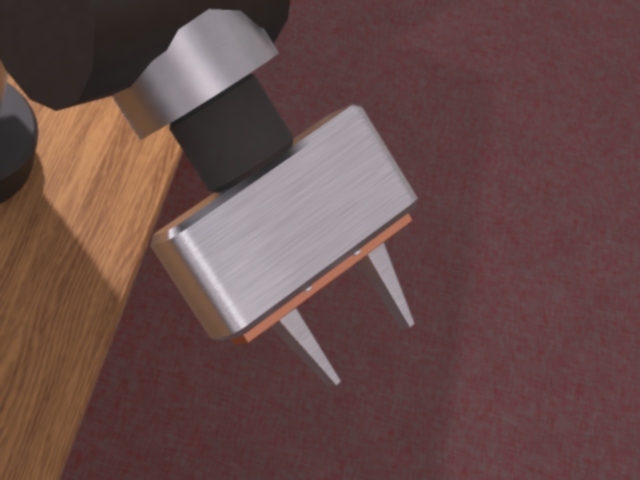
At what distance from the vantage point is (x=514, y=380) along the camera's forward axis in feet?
6.974

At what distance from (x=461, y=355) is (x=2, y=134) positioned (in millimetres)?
1130

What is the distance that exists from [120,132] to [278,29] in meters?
0.453

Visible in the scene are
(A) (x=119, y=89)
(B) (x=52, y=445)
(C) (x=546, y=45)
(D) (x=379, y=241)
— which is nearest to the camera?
(A) (x=119, y=89)

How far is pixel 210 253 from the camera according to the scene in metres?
0.740

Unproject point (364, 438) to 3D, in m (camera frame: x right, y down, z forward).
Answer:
(0.058, 0.259, 1.977)

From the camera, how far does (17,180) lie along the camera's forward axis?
1.110 meters

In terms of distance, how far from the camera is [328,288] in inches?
84.75

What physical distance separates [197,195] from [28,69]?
4.811 ft

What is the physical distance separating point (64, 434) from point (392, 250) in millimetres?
1293

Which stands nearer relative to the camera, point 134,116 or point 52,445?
point 134,116

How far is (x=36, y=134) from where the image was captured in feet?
3.704

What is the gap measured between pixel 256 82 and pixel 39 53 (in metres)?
0.108

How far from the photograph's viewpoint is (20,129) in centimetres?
112.4

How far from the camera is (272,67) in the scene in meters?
2.474

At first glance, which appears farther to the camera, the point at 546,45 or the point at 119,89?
the point at 546,45

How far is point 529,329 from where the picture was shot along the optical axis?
2206 mm

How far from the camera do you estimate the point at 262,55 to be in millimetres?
745

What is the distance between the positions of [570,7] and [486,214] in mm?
664

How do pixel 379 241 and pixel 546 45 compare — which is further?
pixel 546 45

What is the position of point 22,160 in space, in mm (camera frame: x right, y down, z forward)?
(-217, -58, 1105)

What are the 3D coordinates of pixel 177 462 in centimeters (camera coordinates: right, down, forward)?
(-17.6, 27.4, 186.9)

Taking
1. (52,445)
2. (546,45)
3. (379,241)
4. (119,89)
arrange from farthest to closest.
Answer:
(546,45), (52,445), (379,241), (119,89)
